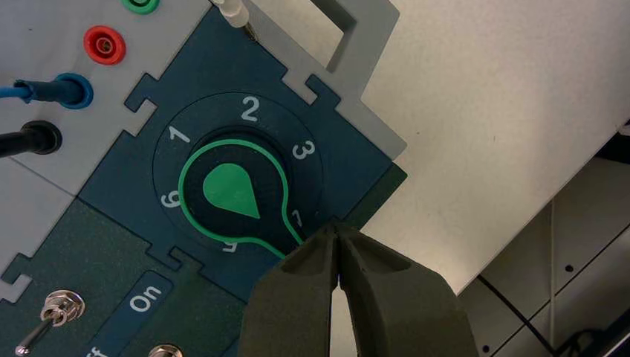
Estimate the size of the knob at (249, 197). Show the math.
Physical size ≈ 4.2 cm
Endpoints: (183, 213), (288, 189)
Size in pixels = √((288 − 183)² + (213 − 189)²) = 108 px
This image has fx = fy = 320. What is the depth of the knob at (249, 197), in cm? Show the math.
Distance = focal length × physical size ÷ size in pixels = 320 × 4.2 ÷ 108 = 12.4 cm
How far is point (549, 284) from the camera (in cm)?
40.6
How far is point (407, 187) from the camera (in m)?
0.253
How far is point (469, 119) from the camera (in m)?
0.244
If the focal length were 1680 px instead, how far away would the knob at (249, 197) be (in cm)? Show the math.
Distance = focal length × physical size ÷ size in pixels = 1680 × 4.2 ÷ 108 = 65.3 cm
